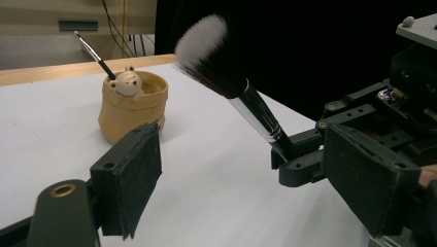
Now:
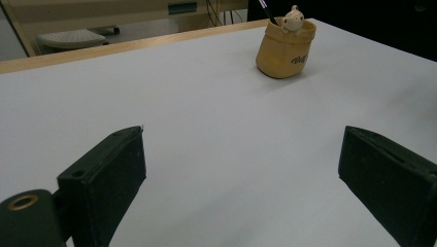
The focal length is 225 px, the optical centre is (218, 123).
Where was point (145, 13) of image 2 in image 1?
[26, 27]
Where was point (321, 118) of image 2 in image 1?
[158, 211]
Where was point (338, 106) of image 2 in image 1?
[188, 186]
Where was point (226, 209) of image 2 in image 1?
out of view
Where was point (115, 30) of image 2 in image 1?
out of view
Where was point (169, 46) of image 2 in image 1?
out of view
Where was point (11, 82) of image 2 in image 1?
out of view
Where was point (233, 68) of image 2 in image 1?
[66, 132]
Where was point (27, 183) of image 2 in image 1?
out of view
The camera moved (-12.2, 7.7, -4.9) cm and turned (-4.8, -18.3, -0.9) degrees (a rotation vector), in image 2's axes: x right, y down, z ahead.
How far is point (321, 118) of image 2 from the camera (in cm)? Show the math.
Match in image 1: (158, 211)
Lens distortion: small
With the camera's turn undone = (158, 211) rotated by (4.8, 18.3, 0.9) degrees = (231, 187)
Parallax in x = 231 - 321 = -90 px
Pixels from centre = 231 - 218 = 13 px
Depth = (focal length * move right - pixels from centre * move ahead) / parallax = (225 * (-12.2) - 13 * (-4.9)) / (-90) = (-2745 - (-63.7)) / (-90) = -2681.3 / (-90) = 29.8 cm
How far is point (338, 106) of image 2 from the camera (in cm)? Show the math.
Match in image 1: (188, 186)
Lens distortion: small
With the camera's turn undone = (188, 186) rotated by (4.8, 18.3, 0.9) degrees = (260, 166)
Parallax in x = 260 - 338 = -78 px
Pixels from centre = 260 - 218 = 42 px
Depth = (focal length * move right - pixels from centre * move ahead) / parallax = (225 * (-12.2) - 42 * (-4.9)) / (-78) = (-2745 - (-205.8)) / (-78) = -2539.2 / (-78) = 32.6 cm
